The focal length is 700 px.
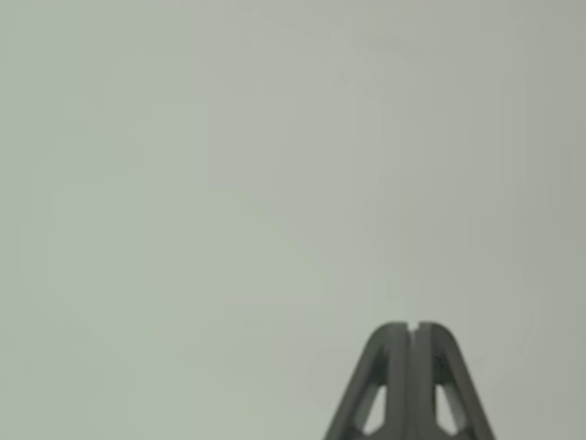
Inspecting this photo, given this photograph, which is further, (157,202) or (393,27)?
(157,202)

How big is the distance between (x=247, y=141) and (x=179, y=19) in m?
0.113

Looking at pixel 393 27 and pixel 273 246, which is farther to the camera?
pixel 273 246

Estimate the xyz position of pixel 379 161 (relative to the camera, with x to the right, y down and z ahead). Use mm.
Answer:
(79, -54, 642)

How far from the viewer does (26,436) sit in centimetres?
81.0

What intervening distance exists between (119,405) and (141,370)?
5.6 centimetres

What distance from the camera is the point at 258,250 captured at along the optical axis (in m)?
0.691

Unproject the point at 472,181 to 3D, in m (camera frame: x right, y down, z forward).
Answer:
(0.167, -0.038, 0.637)

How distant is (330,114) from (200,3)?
0.449 feet

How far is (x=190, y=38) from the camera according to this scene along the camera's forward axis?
24.51 inches

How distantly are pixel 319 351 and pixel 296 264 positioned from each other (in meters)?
0.105

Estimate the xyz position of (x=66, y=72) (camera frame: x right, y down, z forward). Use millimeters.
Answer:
(-189, -123, 647)

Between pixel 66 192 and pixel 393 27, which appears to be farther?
pixel 66 192

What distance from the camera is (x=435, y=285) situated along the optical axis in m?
0.683

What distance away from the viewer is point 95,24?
2.059 ft

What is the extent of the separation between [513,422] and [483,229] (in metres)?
0.245

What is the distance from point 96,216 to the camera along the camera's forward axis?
696 millimetres

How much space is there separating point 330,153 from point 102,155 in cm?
20.6

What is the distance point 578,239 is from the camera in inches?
25.48

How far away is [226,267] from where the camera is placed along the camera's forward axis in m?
0.702

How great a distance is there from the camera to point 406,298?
69.2 centimetres
